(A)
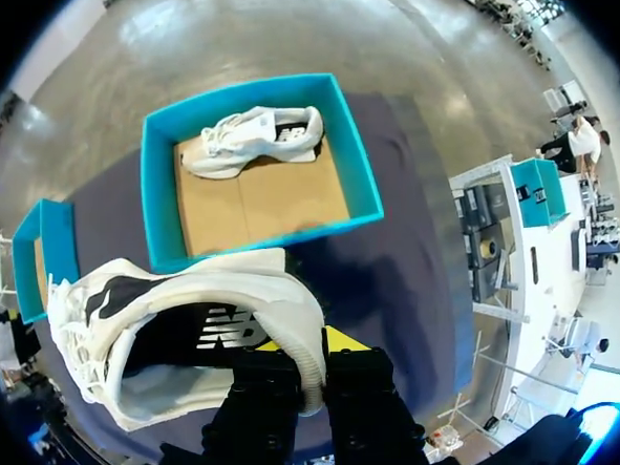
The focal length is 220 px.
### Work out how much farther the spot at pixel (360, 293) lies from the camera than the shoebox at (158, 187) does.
131 millimetres

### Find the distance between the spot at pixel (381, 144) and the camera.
501 millimetres

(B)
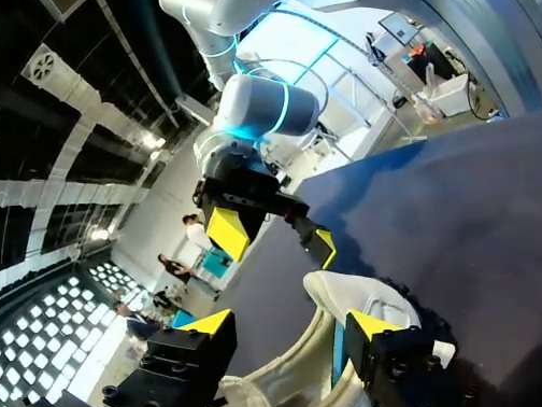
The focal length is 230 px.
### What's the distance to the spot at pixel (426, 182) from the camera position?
264 millimetres

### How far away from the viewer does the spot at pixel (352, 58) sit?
2570 millimetres

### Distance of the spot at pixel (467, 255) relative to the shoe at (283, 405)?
209 millimetres

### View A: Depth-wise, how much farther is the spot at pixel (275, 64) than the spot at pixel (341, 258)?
886 millimetres

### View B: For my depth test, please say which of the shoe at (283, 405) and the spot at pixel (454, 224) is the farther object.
the spot at pixel (454, 224)

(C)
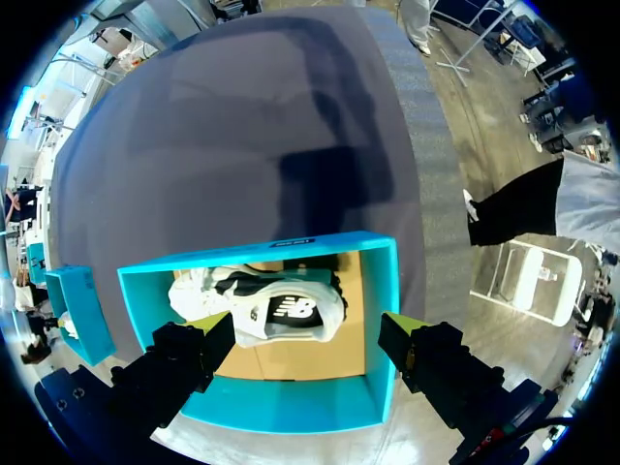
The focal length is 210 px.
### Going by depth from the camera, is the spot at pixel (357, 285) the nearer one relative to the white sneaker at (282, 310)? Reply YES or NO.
NO

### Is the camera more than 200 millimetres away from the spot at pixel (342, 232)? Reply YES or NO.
YES

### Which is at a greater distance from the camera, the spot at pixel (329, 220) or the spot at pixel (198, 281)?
the spot at pixel (329, 220)

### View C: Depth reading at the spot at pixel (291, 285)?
247 millimetres

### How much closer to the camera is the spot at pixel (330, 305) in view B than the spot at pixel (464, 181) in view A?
839 millimetres

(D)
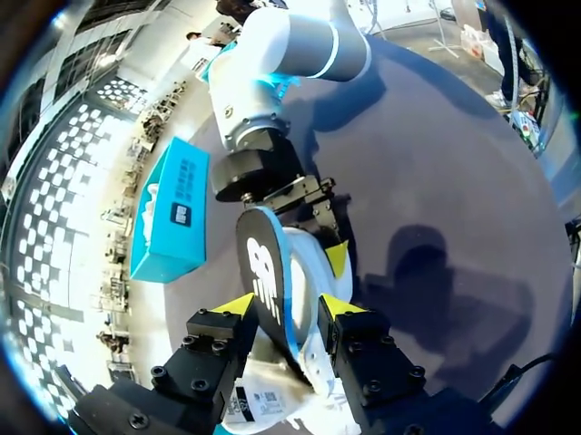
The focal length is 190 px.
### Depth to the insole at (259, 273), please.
134 millimetres

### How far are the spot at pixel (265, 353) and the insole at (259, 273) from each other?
81 millimetres

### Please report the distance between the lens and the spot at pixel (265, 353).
141 millimetres

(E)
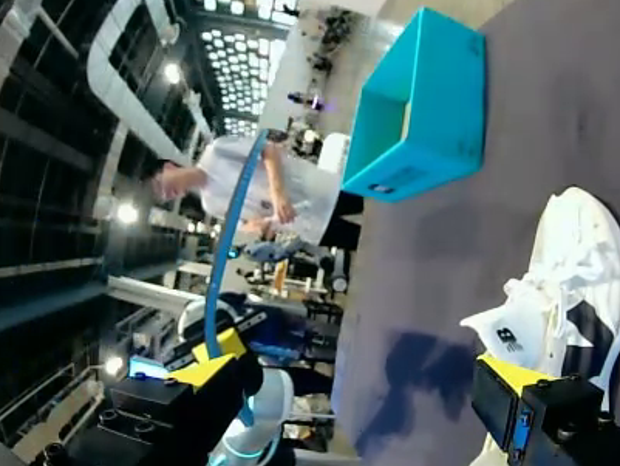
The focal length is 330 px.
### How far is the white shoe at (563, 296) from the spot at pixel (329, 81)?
6802 millimetres

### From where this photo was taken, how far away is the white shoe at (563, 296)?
188 millimetres

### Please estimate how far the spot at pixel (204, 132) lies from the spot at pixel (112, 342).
5029 millimetres

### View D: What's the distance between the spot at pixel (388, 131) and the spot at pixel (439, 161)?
89 millimetres

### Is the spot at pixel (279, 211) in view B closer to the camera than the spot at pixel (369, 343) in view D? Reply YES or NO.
NO

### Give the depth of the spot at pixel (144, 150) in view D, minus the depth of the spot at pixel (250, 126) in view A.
5774 millimetres

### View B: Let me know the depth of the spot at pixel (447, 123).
1457 millimetres

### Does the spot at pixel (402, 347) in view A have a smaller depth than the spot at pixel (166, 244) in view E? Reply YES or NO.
YES

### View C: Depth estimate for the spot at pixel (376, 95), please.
308 millimetres

